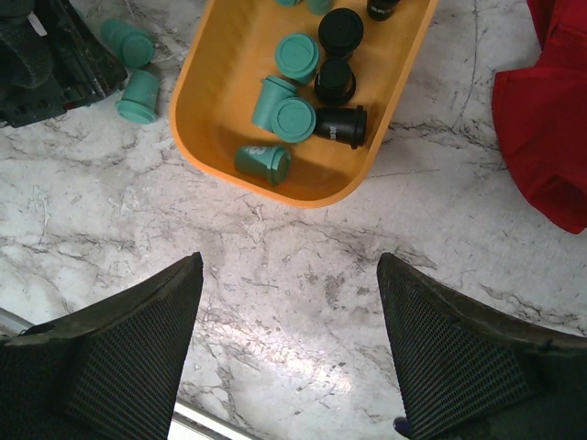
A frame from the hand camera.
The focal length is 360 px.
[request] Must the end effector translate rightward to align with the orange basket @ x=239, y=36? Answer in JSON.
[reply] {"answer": false}
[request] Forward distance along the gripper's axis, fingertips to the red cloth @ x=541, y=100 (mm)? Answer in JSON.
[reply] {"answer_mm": 178}
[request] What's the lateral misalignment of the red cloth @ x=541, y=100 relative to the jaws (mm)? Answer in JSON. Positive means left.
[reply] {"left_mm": -204}
